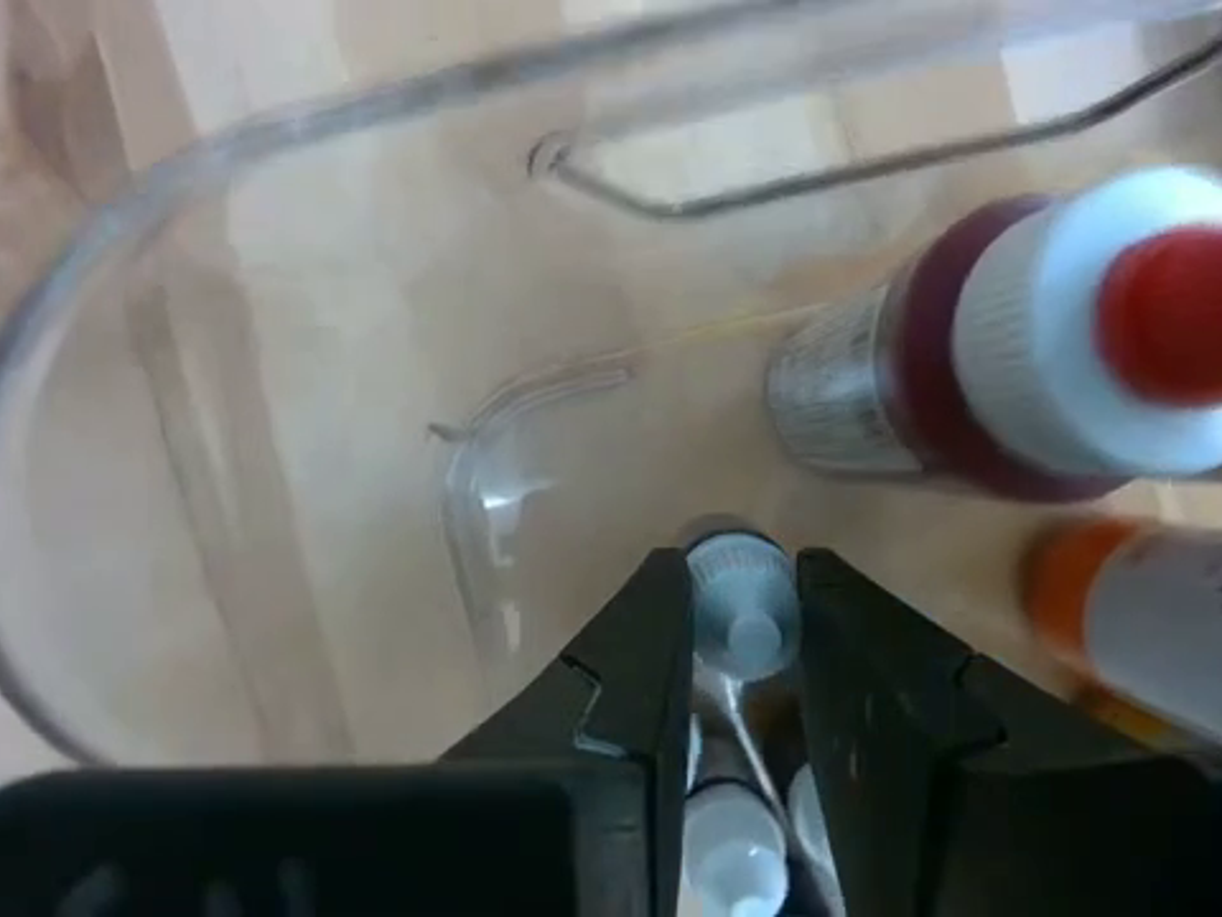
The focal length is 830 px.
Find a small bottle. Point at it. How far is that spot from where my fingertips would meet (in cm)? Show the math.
Where the fingertips would meet: at (757, 598), depth ≈ 10.9 cm
Small bottle: at (1080, 355), depth ≈ 7.4 cm
Forward = object depth - fingertip depth = 7.4 - 10.9 = -3.5 cm
Right of the fingertips ≈ 2.6 cm
Down from the fingertips ≈ -2.8 cm
Distance = sqrt(forward^2 + right^2 + down^2) = sqrt((-3.5)^2 + 2.6^2 + (-2.8)^2) = 5.2 cm
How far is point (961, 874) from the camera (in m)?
0.061
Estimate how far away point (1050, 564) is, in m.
0.172
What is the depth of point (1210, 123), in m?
0.179
